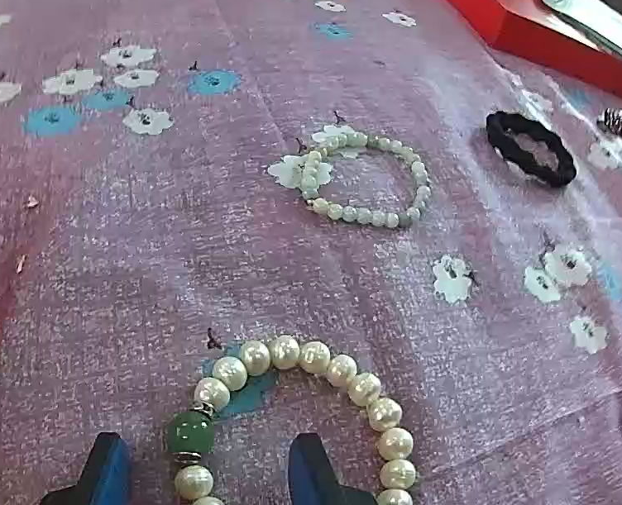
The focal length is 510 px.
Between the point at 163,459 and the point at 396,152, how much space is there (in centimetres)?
16.6

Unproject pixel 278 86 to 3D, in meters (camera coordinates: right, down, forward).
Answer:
(-0.014, -0.082, 0.242)

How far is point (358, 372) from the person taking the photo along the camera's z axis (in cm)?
15.0

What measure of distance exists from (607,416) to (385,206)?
4.81 inches

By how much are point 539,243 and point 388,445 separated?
0.433 feet

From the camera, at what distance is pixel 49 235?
0.153 m

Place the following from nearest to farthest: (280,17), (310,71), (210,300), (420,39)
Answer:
(210,300) → (310,71) → (280,17) → (420,39)

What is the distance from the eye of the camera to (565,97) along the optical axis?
0.345m

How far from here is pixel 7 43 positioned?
22.7 centimetres

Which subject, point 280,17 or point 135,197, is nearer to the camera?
point 135,197

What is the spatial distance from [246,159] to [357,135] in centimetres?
5.8

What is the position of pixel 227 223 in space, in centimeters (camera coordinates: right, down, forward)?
(-2.9, -1.0, 17.5)

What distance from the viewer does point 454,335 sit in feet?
0.556

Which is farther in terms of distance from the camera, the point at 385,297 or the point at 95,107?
the point at 95,107

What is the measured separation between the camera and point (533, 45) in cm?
36.7

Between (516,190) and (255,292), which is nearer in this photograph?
(255,292)

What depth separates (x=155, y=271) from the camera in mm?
155

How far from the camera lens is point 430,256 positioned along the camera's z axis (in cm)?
19.0

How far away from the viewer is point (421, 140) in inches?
9.50

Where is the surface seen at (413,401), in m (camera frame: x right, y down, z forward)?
(0.032, 0.044, 0.149)

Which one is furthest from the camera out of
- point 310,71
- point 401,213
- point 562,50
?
point 562,50

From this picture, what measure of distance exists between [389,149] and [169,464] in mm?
166

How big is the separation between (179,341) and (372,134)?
0.460 ft
